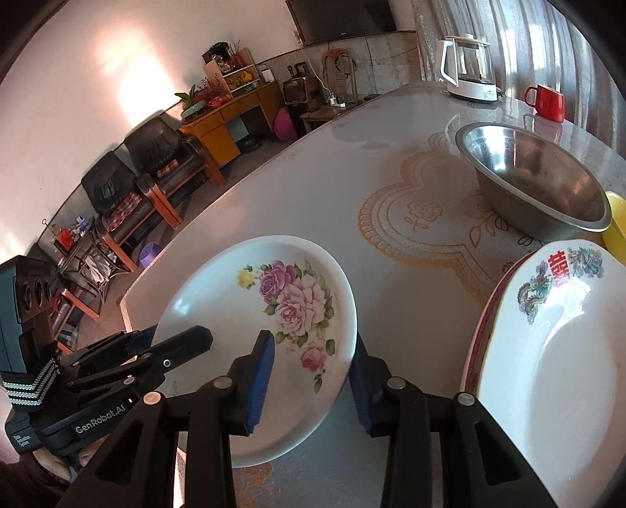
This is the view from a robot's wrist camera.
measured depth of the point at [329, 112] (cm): 167
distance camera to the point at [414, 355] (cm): 13
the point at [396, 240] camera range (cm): 18
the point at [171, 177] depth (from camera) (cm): 194
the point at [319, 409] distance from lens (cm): 9
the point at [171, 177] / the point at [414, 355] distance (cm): 248
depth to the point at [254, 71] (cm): 210
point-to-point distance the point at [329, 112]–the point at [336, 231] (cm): 197
